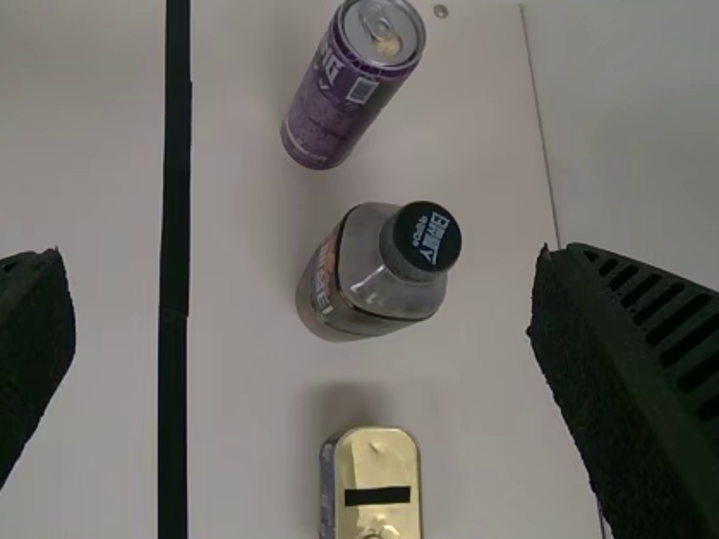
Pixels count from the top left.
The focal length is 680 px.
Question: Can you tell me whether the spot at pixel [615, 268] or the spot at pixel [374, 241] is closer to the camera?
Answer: That would be the spot at pixel [615, 268].

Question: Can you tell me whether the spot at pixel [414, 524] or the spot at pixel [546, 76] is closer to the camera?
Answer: That would be the spot at pixel [414, 524].

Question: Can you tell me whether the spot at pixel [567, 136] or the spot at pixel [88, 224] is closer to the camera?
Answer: That would be the spot at pixel [88, 224].

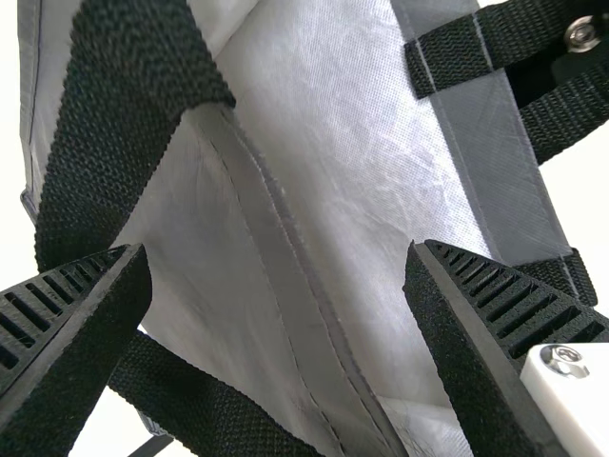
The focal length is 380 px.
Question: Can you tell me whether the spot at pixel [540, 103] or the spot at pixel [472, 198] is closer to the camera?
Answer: That would be the spot at pixel [540, 103].

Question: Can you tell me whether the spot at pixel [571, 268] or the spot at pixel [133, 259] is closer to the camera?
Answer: That would be the spot at pixel [133, 259].

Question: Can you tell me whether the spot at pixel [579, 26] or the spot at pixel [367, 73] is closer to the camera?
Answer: That would be the spot at pixel [579, 26].

